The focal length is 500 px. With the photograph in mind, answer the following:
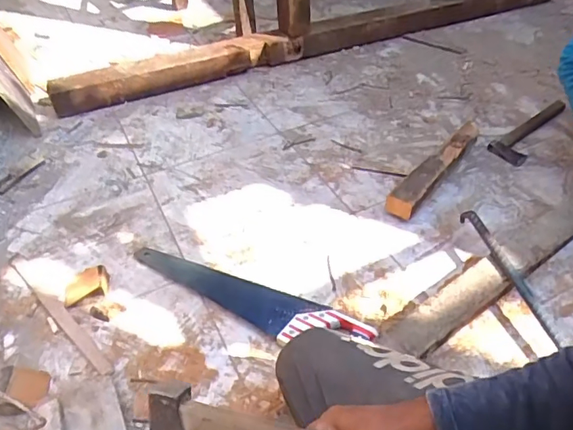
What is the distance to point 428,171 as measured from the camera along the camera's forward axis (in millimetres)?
1196

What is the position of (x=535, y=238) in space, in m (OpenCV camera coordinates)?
(0.502, 0.047, 1.001)

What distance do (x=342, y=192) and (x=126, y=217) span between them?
0.537 meters

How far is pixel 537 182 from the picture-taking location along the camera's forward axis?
1222 mm

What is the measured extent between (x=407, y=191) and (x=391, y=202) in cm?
4.7

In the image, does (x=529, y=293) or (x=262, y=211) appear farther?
(x=262, y=211)

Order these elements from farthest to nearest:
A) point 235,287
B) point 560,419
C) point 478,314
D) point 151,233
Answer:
point 151,233 → point 235,287 → point 478,314 → point 560,419

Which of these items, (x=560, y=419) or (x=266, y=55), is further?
(x=266, y=55)

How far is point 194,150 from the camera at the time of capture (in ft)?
4.782

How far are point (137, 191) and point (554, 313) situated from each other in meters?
1.008

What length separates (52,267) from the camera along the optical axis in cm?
111.8

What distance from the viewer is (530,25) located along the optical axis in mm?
1839

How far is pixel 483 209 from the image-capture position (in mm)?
1161

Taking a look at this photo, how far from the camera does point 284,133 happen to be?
4.831 ft

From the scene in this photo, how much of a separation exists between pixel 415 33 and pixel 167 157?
1013 mm

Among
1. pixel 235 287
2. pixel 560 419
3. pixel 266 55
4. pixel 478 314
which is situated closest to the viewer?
pixel 560 419

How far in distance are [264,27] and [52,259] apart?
140.5 cm

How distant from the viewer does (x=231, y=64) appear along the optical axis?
5.818 ft

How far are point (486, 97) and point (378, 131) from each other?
0.370 metres

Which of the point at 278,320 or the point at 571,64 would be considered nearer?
the point at 278,320

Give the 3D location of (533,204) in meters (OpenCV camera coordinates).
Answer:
(0.582, -0.026, 1.168)

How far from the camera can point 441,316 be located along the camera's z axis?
907 mm

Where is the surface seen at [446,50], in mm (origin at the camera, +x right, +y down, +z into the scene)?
(553, -567, 1724)
